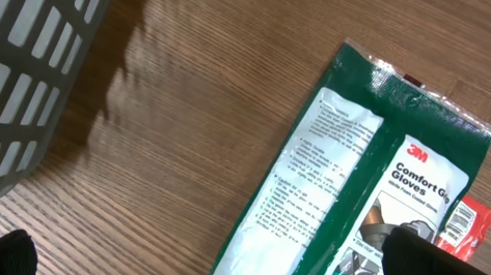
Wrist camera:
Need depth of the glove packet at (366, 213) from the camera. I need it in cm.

~25.3 cm

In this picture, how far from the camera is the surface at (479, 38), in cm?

~29.0 cm

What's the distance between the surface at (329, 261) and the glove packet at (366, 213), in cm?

~4.3 cm

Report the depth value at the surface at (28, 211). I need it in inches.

~9.6 in

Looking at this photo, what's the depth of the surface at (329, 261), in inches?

~9.7 in

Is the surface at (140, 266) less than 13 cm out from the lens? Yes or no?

no

